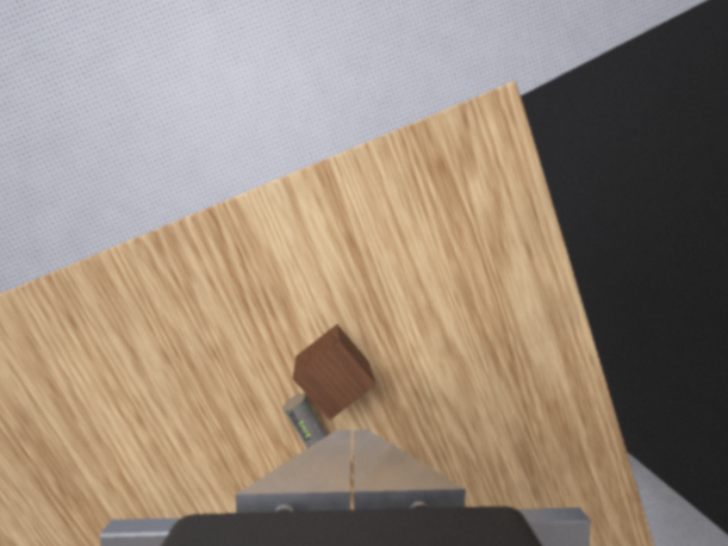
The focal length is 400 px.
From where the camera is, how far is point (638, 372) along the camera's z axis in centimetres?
82.6

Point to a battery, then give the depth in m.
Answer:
(304, 420), 0.319 m

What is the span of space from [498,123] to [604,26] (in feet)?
3.00

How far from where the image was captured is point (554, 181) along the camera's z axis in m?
0.83

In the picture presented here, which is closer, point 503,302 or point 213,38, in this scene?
point 503,302

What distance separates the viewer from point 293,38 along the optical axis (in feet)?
2.88

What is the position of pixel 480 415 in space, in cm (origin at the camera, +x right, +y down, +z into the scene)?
(10.6, 12.8, 35.9)

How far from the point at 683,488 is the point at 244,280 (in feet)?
3.41

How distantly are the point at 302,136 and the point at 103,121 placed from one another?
42.2 cm

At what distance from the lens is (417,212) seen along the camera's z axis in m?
0.32

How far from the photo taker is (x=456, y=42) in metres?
0.91

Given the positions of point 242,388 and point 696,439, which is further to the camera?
point 696,439

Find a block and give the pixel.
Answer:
(333, 372)

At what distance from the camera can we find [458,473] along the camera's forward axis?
0.37m

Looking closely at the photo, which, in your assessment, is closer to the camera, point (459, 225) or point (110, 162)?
point (459, 225)

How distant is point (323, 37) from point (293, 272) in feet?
2.52

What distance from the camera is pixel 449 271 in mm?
331

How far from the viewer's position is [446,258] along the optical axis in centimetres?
32.9

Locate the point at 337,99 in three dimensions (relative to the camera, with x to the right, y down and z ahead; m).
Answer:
(-0.058, -0.395, 0.910)
